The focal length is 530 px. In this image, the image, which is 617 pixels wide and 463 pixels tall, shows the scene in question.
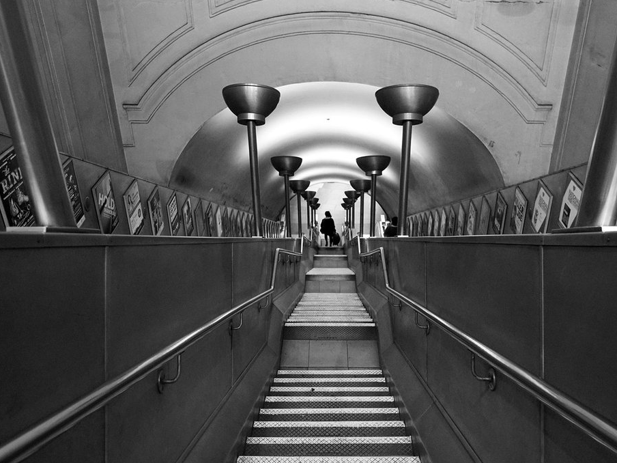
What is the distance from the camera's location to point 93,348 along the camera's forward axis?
1.55 m

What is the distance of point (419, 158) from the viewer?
14302 millimetres

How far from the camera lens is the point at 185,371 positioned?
2437 millimetres

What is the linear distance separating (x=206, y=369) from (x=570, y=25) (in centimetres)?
939

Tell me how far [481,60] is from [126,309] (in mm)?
9428

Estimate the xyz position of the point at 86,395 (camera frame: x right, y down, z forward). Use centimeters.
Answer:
(-56, 41, 137)

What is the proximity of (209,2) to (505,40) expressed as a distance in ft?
17.8

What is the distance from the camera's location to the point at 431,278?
353cm

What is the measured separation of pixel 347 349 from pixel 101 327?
4901 millimetres

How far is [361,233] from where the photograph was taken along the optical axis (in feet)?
49.8

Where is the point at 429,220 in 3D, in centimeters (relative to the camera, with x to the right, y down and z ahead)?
(324, -30, 1414)

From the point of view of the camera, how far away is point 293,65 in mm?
10119

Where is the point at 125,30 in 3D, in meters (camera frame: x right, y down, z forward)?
(-3.34, -3.67, 9.91)

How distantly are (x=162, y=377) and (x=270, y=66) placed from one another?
8.81 metres

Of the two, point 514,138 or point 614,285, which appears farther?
point 514,138

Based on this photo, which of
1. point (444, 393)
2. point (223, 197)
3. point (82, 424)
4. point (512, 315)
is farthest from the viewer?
point (223, 197)

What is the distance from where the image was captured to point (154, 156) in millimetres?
10332

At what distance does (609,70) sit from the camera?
1.60 m

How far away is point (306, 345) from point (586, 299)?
16.6 feet

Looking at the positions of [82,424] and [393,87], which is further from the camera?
[393,87]

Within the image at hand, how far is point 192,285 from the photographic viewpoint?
265cm

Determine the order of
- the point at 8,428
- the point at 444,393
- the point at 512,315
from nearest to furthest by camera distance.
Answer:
1. the point at 8,428
2. the point at 512,315
3. the point at 444,393

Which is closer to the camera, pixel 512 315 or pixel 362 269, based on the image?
pixel 512 315
